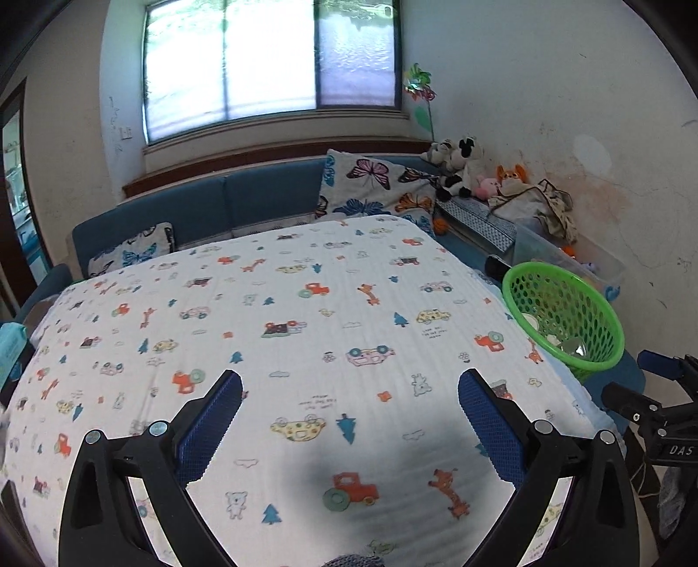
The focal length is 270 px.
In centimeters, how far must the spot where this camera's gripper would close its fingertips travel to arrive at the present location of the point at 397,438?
13.3

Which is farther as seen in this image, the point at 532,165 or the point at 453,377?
the point at 532,165

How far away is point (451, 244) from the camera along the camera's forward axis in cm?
119.3

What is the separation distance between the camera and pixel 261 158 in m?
1.337

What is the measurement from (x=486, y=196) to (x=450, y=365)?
1.126m

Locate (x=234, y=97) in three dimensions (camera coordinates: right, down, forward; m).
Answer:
(-0.831, -1.453, 1.424)

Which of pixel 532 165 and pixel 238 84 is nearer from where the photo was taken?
pixel 532 165

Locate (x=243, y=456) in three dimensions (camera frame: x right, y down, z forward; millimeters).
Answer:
(-94, 144, 197)

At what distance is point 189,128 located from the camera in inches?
56.94

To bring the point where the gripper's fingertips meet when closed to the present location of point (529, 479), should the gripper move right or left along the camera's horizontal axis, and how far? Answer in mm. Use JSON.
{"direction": "right", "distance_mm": 46}

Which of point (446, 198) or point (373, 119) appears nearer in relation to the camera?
point (446, 198)

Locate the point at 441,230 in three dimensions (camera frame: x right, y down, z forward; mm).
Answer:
(468, -334, 1268)

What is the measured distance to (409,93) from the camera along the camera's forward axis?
1.195 m

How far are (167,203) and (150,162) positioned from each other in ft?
2.755

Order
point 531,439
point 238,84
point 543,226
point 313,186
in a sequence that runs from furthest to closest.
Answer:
point 238,84, point 313,186, point 543,226, point 531,439

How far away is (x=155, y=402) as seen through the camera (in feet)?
0.764

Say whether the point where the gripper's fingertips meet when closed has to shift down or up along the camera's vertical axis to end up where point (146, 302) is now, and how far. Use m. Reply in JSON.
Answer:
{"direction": "up", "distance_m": 0.026}

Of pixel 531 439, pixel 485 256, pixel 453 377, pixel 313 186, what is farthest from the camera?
pixel 313 186

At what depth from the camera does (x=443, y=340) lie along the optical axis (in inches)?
12.19

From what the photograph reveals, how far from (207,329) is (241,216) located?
1027mm

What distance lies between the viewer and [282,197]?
1210 millimetres

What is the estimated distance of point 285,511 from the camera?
6.29 inches

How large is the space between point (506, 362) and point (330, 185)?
1114 mm

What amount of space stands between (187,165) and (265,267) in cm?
132.0

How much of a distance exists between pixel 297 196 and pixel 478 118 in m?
1.074

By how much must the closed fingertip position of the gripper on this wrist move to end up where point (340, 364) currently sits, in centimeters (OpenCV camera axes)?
(-0.8, 3.9, 15.6)

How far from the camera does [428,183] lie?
125.8 centimetres
